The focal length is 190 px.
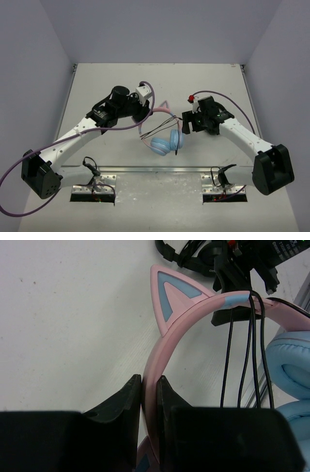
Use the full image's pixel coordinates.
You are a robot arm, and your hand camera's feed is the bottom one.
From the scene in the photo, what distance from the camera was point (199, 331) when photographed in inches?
15.84

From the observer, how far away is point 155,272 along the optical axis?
0.137m

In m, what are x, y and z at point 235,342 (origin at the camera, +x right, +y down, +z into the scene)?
(0.170, -0.034, 0.405)

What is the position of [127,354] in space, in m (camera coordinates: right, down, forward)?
(-0.057, -0.008, 0.377)

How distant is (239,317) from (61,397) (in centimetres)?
33.1

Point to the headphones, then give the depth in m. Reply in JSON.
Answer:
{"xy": [180, 317], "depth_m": 0.135}

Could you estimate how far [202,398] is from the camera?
1.224 ft

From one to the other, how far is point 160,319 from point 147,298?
29.2cm

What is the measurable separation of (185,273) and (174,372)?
0.748 feet

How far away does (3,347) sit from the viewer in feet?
1.169

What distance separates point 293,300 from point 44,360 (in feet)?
1.858

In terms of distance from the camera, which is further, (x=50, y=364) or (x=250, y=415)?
(x=50, y=364)

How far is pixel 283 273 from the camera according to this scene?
1.498 ft

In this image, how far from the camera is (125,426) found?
0.235 feet

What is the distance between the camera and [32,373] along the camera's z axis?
352 millimetres

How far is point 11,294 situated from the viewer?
0.380 m

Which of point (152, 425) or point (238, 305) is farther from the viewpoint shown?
point (238, 305)

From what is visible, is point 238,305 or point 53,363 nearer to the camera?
point 238,305
